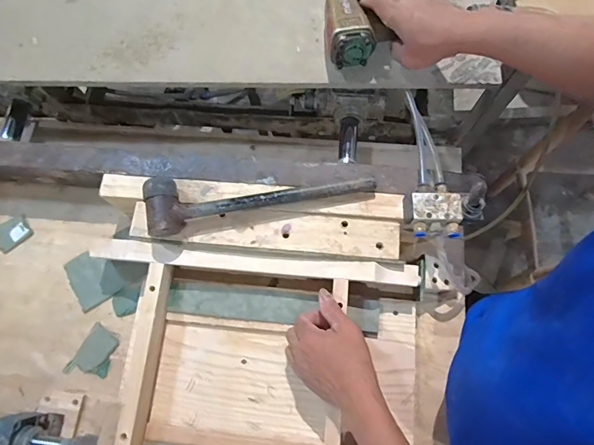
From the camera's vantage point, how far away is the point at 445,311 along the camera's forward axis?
0.59 m

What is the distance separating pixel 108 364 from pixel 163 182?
297mm

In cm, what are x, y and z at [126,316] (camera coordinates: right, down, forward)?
(-27.3, 15.0, 60.6)

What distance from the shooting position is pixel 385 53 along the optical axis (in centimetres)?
57.2

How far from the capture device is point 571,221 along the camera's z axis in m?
1.48

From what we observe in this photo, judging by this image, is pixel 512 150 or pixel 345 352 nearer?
pixel 345 352

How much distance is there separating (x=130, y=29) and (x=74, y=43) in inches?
3.68

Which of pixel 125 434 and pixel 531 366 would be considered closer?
pixel 531 366

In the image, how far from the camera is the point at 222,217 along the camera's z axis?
0.57 meters

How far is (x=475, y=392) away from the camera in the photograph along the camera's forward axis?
393 millimetres

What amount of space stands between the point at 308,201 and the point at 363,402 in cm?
27.7

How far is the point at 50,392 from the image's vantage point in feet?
1.88

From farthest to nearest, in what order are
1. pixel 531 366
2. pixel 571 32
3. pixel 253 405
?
pixel 253 405 > pixel 571 32 > pixel 531 366

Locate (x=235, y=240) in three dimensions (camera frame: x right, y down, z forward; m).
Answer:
(-0.090, 0.027, 0.558)

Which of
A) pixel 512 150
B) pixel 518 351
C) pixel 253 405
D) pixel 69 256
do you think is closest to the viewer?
pixel 518 351

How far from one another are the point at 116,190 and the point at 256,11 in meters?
0.36

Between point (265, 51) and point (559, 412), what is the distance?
568 mm

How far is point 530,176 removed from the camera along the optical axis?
4.273 ft

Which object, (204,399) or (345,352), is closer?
(345,352)

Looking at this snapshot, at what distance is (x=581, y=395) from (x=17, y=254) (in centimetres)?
76.5

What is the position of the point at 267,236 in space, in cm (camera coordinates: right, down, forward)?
(-4.3, 2.1, 55.8)

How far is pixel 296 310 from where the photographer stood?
56.9cm

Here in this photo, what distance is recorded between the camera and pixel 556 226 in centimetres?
147.9
